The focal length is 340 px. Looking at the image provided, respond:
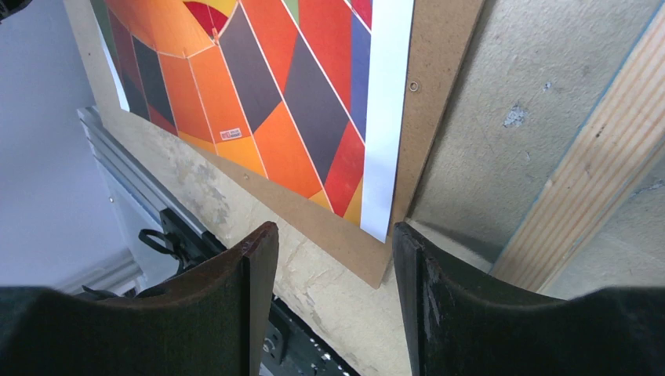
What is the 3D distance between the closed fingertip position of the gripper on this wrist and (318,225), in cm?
5.5

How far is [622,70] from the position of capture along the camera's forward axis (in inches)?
2.92

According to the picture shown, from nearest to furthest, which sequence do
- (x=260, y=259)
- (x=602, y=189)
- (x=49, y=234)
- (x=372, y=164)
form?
(x=602, y=189), (x=260, y=259), (x=372, y=164), (x=49, y=234)

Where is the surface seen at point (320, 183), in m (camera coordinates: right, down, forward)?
(-0.010, -0.005, 0.185)

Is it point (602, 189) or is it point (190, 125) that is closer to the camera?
point (602, 189)

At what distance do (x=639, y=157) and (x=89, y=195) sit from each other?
2.041ft

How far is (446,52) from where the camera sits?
4.37 inches

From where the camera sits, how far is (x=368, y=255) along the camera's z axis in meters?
0.185

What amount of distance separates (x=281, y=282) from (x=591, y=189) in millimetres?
234

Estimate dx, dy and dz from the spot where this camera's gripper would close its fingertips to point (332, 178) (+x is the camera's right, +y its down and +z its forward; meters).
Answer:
(-0.001, -0.023, 0.027)

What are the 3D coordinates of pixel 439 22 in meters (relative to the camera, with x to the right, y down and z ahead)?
(0.033, -0.056, 0.110)

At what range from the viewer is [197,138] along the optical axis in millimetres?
258

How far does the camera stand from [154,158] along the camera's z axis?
0.344 m

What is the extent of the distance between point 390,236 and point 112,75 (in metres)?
0.314

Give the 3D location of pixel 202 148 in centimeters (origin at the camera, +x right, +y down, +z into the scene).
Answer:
(-10.4, -3.5, 25.9)

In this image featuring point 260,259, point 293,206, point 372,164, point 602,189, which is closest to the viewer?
point 602,189

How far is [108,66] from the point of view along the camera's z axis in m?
0.315

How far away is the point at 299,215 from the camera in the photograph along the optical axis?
0.213 metres

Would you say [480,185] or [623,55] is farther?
[480,185]

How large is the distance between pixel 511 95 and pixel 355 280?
0.140 meters

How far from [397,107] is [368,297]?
12.2cm

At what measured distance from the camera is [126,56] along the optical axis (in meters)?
0.275

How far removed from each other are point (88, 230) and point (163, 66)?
16.93 inches

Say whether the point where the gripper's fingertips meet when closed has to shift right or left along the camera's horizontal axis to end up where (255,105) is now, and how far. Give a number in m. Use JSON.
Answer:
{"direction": "left", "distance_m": 0.046}

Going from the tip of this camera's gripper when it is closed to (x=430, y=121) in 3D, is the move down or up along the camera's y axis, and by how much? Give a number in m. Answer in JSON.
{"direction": "up", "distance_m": 0.042}

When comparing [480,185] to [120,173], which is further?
[120,173]

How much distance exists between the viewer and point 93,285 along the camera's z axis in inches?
22.70
